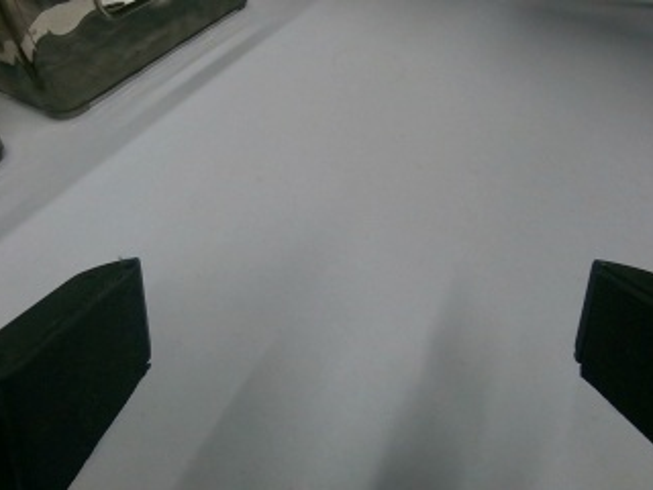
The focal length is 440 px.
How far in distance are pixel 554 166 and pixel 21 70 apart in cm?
23.3

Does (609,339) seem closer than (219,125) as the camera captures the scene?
Yes

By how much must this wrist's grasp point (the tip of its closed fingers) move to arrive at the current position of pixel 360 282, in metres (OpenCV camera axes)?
(0.003, 0.006, 0.041)

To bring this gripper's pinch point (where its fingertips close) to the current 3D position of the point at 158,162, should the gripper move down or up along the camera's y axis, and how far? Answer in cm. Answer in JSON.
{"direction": "up", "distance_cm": 4.1}

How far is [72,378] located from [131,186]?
4.84 inches

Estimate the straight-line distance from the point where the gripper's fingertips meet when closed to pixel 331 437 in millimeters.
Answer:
47

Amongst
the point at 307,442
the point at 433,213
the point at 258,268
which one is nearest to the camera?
the point at 307,442

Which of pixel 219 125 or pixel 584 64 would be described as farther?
pixel 584 64

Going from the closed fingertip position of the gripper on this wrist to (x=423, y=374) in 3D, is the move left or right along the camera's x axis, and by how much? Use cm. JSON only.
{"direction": "right", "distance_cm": 2.1}

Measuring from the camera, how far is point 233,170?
183 mm

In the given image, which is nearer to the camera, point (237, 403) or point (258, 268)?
point (237, 403)

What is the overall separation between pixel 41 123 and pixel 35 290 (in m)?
0.09

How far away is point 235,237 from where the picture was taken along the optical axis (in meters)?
0.16

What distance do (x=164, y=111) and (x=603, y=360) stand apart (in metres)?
0.19

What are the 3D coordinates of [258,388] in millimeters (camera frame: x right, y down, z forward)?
(-20, 42, 128)

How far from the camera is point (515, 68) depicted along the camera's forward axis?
25.9 centimetres

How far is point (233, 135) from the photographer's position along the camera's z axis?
0.20m

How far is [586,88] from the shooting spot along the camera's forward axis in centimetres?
25.1

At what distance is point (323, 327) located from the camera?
14.2 centimetres

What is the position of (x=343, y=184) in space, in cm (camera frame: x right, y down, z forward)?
(0.7, -2.5, 18.4)

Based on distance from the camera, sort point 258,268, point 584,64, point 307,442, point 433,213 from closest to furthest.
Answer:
point 307,442 < point 258,268 < point 433,213 < point 584,64

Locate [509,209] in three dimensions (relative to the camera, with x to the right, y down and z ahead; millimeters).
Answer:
(76, -15, 185)

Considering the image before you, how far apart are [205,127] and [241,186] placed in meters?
0.04

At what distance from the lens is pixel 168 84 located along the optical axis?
21.5 cm

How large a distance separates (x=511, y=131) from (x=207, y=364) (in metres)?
0.18

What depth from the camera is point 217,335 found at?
13.7 centimetres

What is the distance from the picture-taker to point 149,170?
178mm
